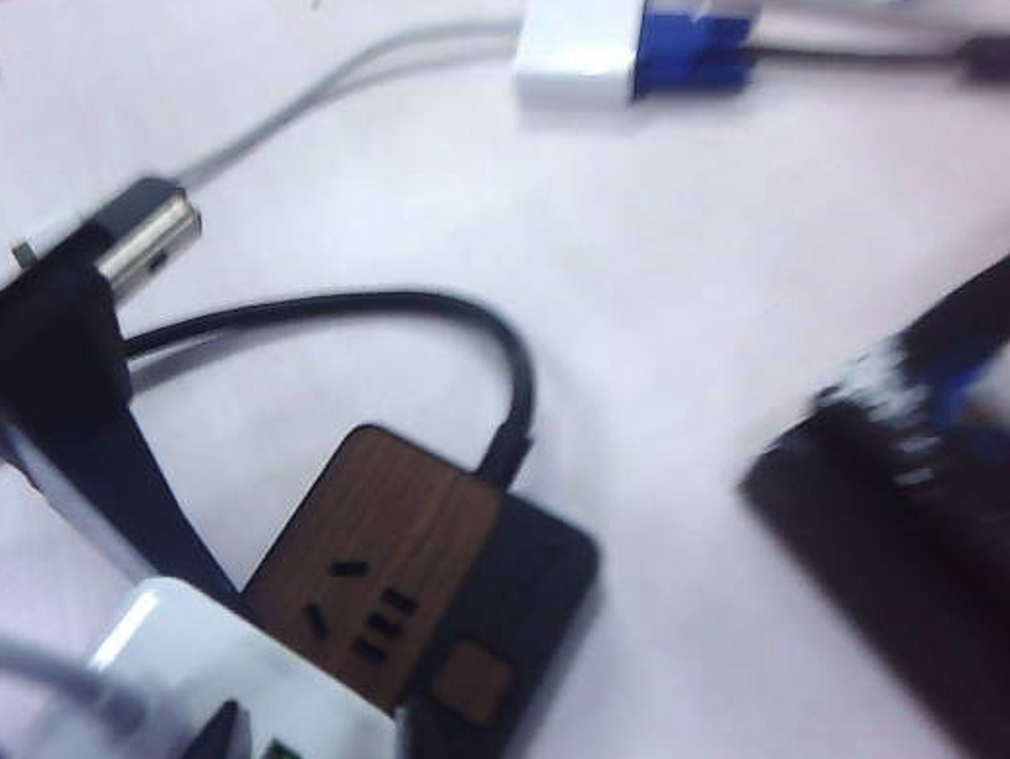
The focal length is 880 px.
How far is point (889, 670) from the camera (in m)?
0.208
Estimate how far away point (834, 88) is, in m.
0.290
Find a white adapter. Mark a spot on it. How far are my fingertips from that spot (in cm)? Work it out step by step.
Where the fingertips would meet: at (321, 715), depth ≈ 9.6 cm
White adapter: at (579, 37), depth ≈ 30.1 cm
Ahead = object depth - fingertip depth = 30.1 - 9.6 = 20.5 cm
Right of the fingertips ≈ 6.9 cm
Down from the fingertips ≈ -15.1 cm
Straight-line distance = √(ahead² + right² + down²) = √(20.5² + 6.9² + (-15.1)²) = 26.4 cm
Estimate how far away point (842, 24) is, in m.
0.302
